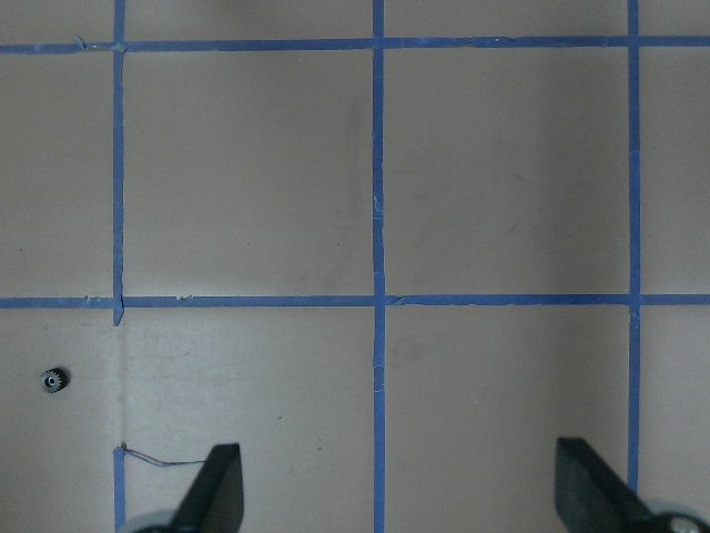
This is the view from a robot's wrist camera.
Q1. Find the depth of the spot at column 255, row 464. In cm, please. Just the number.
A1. 49

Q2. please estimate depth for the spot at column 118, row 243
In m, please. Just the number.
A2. 0.49

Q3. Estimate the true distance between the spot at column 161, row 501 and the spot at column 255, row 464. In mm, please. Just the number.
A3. 97

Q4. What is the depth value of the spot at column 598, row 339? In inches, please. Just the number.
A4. 19

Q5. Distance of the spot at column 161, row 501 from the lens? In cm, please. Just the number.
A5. 49

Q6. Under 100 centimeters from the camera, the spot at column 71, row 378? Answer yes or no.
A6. yes

